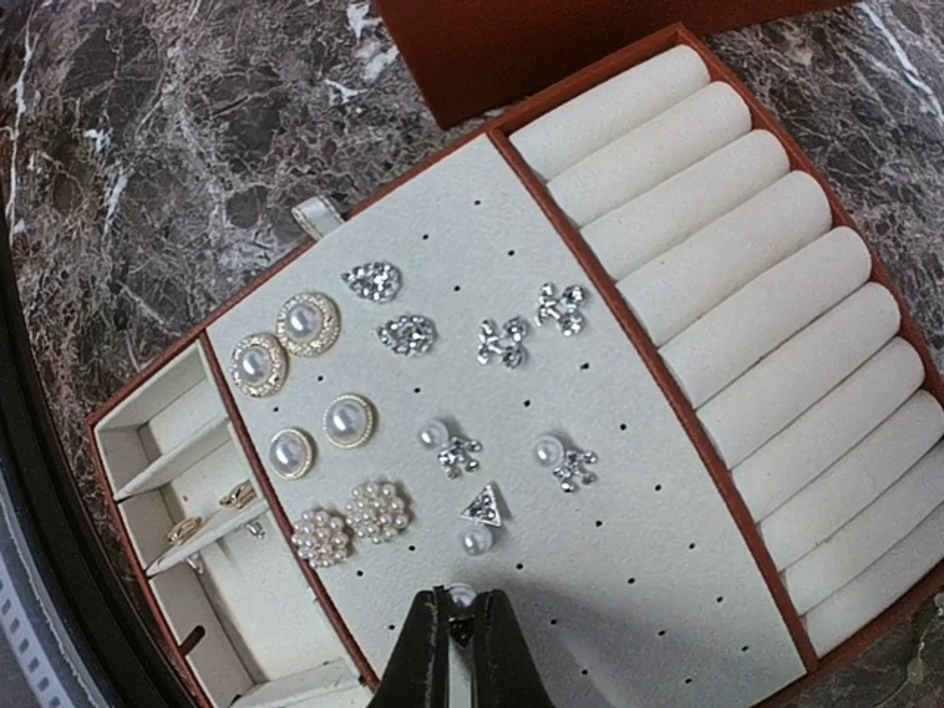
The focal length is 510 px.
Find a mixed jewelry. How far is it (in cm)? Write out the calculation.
Location: (406, 334)
Edge pixels: (376, 335), (437, 335)
Apparent size = 437 - 376 = 61 px
Physical size: about 1.3 cm
Distance from the camera = focal length * physical size / apparent size = 510 * 1.3 / 61 = 10.9 cm
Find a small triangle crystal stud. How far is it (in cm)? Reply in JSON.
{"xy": [478, 509], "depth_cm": 10.0}
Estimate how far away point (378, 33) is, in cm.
15.2
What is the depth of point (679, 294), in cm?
9.8
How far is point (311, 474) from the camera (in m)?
0.108
